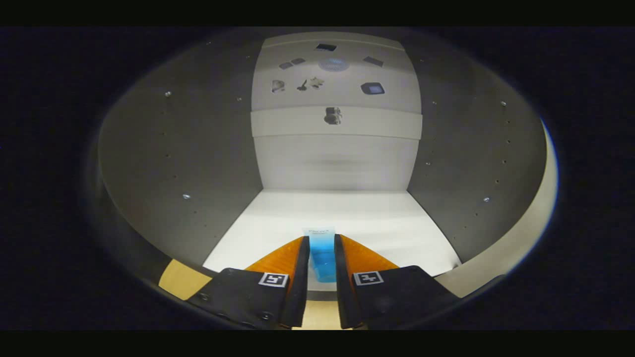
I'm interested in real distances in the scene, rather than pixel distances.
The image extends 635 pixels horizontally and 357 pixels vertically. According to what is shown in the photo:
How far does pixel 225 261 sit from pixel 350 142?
344mm

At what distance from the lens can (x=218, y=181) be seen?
22.9 centimetres

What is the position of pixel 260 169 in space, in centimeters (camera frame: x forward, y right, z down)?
(37.9, -15.1, -4.3)

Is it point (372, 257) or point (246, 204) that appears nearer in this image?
point (372, 257)

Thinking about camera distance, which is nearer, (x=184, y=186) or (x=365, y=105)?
(x=184, y=186)

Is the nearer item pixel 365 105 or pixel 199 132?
pixel 199 132

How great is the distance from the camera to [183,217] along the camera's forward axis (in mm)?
150

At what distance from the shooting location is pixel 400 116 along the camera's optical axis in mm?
292

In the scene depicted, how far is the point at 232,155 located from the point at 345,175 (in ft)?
0.81

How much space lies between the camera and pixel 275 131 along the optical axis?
1.095 feet

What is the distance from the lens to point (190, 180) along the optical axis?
16.6 cm

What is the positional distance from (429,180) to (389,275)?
0.28 m

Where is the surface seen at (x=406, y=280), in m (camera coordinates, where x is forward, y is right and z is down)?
(0.062, 0.044, 0.057)

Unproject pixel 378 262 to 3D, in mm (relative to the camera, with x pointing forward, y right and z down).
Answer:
(93, 39, 60)

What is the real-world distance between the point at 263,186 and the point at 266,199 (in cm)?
6.7

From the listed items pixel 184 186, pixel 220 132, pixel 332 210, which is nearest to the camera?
pixel 184 186

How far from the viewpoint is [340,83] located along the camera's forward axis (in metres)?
0.28

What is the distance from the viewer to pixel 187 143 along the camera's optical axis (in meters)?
0.15

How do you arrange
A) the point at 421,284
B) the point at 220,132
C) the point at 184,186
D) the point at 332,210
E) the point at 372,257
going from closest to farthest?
the point at 421,284, the point at 372,257, the point at 184,186, the point at 220,132, the point at 332,210

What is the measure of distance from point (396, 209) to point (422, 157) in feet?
0.47

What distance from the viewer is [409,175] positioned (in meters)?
0.36

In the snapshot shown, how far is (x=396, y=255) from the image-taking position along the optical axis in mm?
188

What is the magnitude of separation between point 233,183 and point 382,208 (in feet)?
0.96
